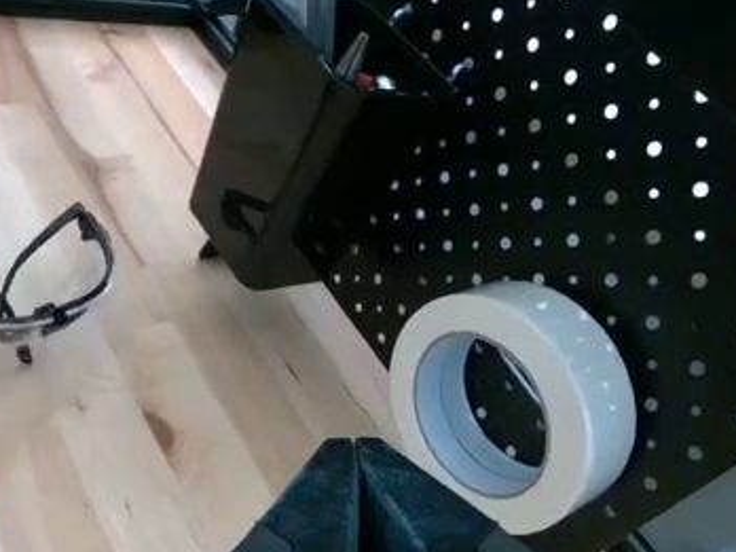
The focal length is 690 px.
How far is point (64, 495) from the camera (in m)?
0.317
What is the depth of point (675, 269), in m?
0.277
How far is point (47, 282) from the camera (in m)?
0.397
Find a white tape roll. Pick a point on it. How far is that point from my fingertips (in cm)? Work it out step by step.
Where the fingertips would meet: at (357, 459), depth ≈ 10.9 cm
White tape roll: at (512, 316), depth ≈ 29.3 cm
Ahead = object depth − fingertip depth = 29.3 − 10.9 = 18.4 cm
Right of the fingertips ≈ 8.4 cm
Down from the fingertips ≈ -3.0 cm
Total distance = √(ahead² + right² + down²) = √(18.4² + 8.4² + (-3.0)²) = 20.4 cm
